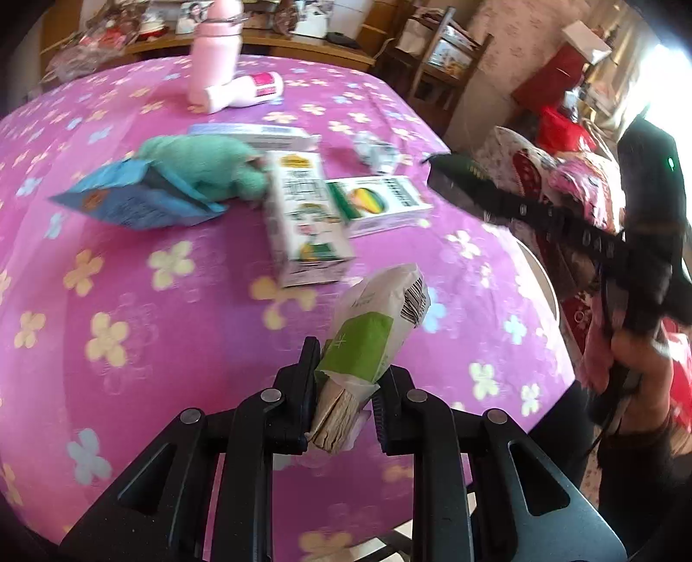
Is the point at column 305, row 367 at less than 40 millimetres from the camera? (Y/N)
N

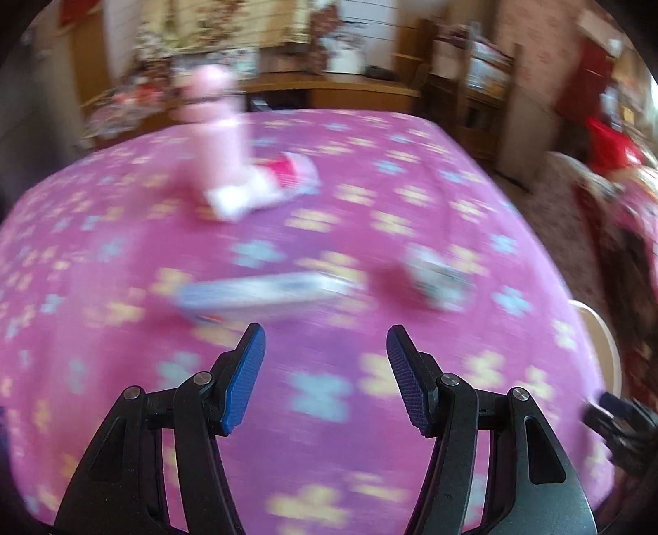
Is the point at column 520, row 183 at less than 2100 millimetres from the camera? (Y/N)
Y

